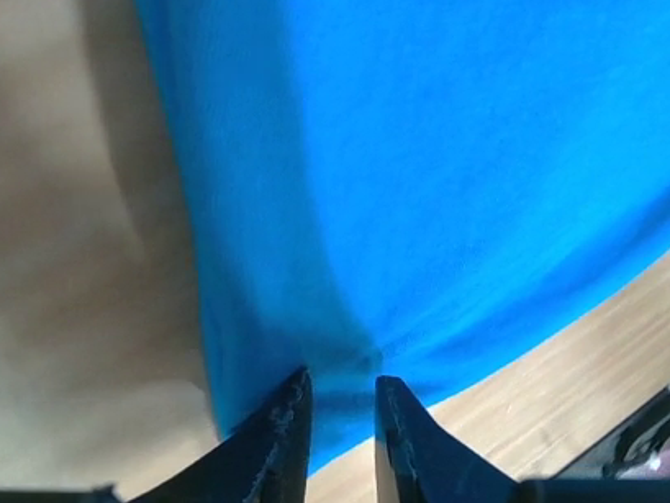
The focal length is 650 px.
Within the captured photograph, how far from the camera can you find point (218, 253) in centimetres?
10.9

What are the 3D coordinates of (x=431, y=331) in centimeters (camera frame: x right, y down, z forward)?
(2.4, 2.0, 15.7)

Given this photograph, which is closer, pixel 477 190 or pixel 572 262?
pixel 477 190

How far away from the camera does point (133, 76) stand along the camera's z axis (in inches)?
3.32

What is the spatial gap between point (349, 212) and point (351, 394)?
2.12 inches

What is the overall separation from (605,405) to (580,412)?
1.15 inches

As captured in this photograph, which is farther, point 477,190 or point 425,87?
point 477,190

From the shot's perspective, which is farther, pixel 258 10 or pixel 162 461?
pixel 162 461

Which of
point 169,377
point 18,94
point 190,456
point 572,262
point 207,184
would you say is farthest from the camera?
point 572,262

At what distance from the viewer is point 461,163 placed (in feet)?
0.43

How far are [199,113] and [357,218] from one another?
41 millimetres

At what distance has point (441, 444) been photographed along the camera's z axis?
0.310 ft

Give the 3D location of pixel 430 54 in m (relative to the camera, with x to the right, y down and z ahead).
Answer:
(0.016, -0.033, 0.109)

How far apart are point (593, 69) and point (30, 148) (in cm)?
10.8

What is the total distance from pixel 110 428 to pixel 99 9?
0.08 metres

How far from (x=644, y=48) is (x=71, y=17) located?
0.12 meters

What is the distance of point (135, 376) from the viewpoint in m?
0.12

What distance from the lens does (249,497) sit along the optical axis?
74 millimetres

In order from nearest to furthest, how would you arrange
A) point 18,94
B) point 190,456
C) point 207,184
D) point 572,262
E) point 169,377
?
point 18,94, point 207,184, point 169,377, point 190,456, point 572,262

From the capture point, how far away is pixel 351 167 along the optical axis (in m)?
0.12

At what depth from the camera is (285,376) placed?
0.14 metres

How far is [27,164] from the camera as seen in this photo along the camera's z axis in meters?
0.08

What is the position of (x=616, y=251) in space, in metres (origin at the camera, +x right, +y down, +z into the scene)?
(0.087, 0.000, 0.195)
